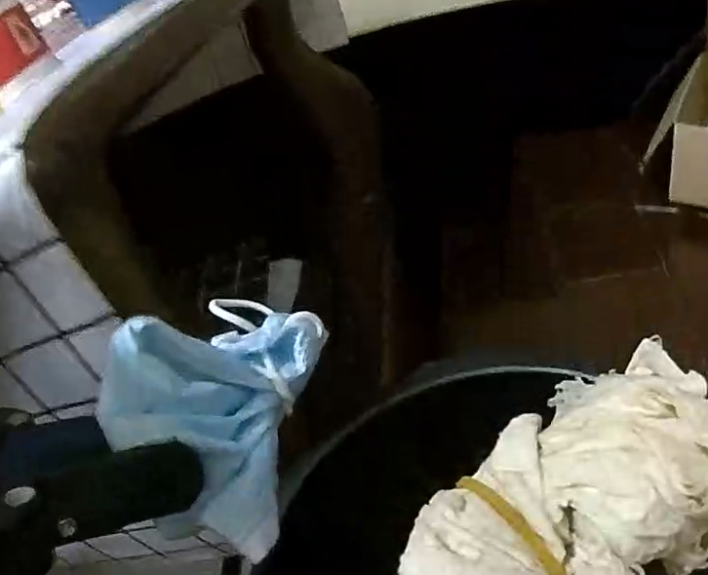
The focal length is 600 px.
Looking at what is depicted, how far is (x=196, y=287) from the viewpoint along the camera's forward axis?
2.438 feet

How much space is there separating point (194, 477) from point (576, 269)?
0.593 m

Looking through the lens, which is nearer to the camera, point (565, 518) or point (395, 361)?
point (565, 518)

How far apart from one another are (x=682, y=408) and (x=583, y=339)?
50.4 cm

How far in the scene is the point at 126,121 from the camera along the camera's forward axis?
0.755 feet

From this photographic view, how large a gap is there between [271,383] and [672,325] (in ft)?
1.687

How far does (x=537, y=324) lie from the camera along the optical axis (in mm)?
606

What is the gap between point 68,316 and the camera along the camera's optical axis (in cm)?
21.7

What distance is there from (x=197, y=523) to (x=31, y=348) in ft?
0.493

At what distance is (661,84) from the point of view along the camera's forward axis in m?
0.859

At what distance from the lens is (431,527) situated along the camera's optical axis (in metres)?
0.101

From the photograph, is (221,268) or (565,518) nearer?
(565,518)

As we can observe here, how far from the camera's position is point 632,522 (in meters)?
0.085

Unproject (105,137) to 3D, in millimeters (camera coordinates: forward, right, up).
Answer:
(216, -99, 61)

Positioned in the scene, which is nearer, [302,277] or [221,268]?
[302,277]

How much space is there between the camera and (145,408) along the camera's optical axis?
0.456ft

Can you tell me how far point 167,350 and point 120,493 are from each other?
0.035 metres

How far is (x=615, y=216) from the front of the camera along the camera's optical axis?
0.689m

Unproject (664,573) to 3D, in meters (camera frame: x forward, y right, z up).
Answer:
(0.084, 0.052, -0.049)

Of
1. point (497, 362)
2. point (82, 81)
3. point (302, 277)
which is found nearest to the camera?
point (82, 81)

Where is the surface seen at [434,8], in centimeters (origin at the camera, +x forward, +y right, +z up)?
(69.3, 7.6, 35.4)

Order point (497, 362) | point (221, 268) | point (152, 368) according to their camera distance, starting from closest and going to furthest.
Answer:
point (152, 368), point (497, 362), point (221, 268)

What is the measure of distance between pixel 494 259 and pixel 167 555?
49.3 cm
